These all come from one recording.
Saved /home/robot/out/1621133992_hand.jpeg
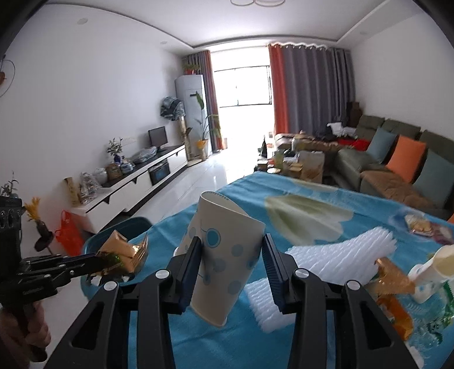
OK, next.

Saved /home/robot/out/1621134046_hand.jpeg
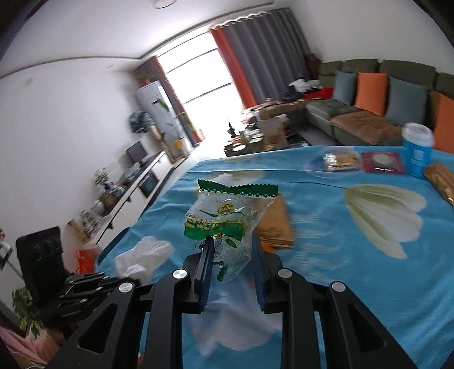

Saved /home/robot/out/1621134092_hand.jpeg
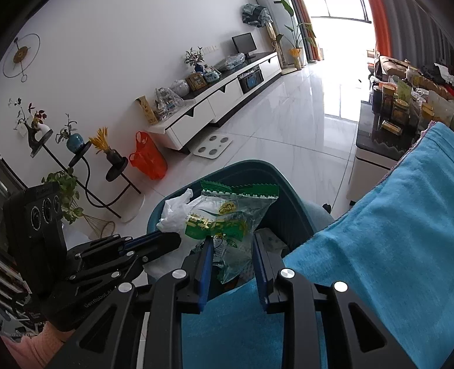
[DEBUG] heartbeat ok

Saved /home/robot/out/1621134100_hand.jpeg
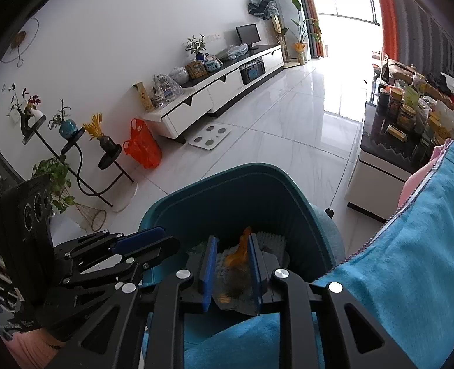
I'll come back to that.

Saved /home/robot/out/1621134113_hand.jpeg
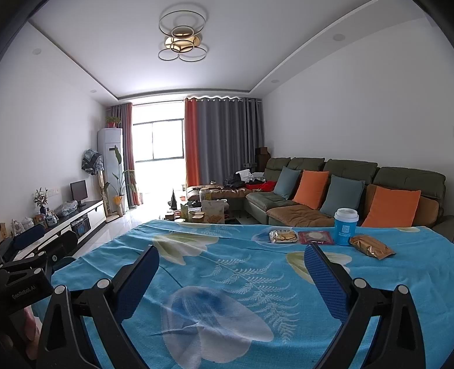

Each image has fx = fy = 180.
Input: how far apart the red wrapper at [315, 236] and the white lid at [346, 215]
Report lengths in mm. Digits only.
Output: 84
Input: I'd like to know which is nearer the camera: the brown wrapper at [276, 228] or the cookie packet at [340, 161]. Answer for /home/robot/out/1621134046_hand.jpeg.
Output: brown wrapper
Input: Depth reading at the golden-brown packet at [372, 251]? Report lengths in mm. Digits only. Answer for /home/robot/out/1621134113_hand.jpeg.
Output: 231
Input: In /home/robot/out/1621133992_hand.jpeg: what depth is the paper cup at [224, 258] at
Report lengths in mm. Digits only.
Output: 101
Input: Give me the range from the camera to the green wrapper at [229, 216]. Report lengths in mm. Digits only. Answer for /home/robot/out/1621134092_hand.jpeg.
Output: 125
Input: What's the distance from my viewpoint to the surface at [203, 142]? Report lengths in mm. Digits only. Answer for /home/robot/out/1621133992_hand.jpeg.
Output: 3008
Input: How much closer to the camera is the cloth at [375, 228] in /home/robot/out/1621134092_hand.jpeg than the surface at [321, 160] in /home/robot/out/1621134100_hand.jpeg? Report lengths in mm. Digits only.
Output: 848
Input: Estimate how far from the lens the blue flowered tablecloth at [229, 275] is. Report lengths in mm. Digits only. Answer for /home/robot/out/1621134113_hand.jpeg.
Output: 243
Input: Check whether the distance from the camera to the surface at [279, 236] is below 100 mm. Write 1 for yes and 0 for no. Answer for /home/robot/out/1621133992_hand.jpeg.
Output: 0
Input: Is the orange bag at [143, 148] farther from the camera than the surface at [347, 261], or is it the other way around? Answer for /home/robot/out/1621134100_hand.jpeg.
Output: orange bag at [143, 148]
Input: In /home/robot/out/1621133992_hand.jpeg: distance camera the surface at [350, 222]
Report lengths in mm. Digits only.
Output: 222
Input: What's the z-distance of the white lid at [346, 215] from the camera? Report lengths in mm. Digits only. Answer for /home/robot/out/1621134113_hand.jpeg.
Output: 291
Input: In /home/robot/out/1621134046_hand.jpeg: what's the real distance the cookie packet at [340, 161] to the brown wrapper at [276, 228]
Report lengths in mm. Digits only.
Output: 154
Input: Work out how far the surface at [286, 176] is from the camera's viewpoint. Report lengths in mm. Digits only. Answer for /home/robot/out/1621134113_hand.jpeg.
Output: 2058
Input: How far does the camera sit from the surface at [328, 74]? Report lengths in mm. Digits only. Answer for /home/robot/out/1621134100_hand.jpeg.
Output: 1694
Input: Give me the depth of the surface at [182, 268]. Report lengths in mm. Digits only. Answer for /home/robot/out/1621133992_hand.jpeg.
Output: 80
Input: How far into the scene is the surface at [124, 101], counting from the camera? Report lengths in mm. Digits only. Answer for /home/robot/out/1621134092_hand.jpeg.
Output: 1122
